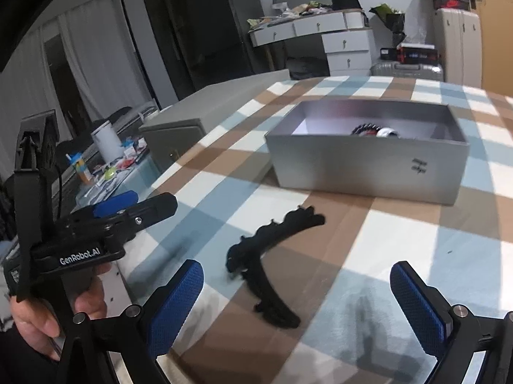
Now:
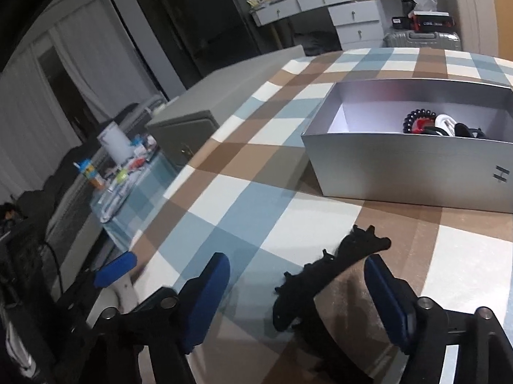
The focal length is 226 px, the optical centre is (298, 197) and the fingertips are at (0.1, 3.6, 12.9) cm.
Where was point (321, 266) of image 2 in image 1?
[267, 230]
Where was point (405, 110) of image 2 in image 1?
[355, 125]
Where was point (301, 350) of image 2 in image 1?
[246, 295]
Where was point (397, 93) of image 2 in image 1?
[349, 111]
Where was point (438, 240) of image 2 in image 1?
[366, 219]
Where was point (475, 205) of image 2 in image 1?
[404, 196]
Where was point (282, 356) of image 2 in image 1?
[231, 301]
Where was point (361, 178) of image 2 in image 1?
[310, 172]
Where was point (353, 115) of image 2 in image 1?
[313, 127]
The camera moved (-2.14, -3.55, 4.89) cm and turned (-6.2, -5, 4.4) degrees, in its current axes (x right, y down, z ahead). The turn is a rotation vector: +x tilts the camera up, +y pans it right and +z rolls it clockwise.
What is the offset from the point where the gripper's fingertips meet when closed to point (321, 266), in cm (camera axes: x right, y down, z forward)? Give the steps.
Same point in image 1: (267, 230)
Lens distortion: small
Without the rotation = (267, 230) rotated by (6.2, 5, -4.4) degrees = (289, 207)
Shift in y = 207 - 266 = -59 px
Pixels from centre = 207 - 197 = 10 px
Depth = (focal length × move down - pixels from centre × move ahead) / shift = (226 × (-3.55) - 10 × 4.89) / (-59) = (-802.3 - 48.9) / (-59) = -851.2 / (-59) = 14.4 cm
Right of the camera ≈ 1.5 cm
Down from the camera ≈ 4.6 cm
Offset = (right, down, depth) - fingertips = (1.5, 4.6, 14.4) - (0.1, 3.6, 12.9) = (1.4, 1.0, 1.5) cm
If I closed now, would that point be between the fingertips? maybe
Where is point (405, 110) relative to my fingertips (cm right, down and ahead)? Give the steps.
Same point in image 1: (355, 125)
Lens distortion: too large to triangulate
Depth ≈ 19.3 cm
Right of the camera ≈ 10.6 cm
Down from the camera ≈ -8.5 cm
Offset = (right, down, depth) - fingertips = (10.6, -8.5, 19.3) - (0.1, 3.6, 12.9) = (10.5, -12.1, 6.4) cm
If I closed now, would that point be between the fingertips? no
